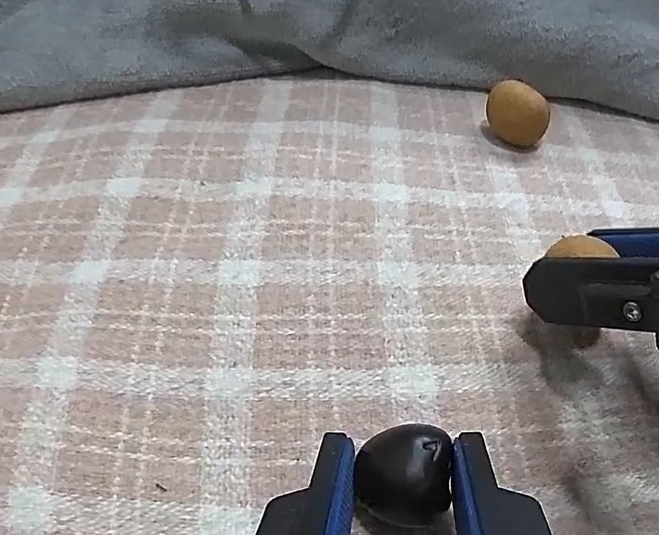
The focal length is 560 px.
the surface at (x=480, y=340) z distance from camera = 15.7 centimeters
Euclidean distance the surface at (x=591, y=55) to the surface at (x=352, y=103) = 12.5 centimeters
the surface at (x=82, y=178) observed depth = 19.2 centimeters
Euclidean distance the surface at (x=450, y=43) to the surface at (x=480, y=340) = 15.5 centimeters
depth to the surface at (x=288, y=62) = 24.7 centimeters
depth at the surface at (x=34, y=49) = 21.5 centimeters
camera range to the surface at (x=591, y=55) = 24.2 centimeters
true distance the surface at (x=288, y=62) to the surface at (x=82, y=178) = 11.0 centimeters
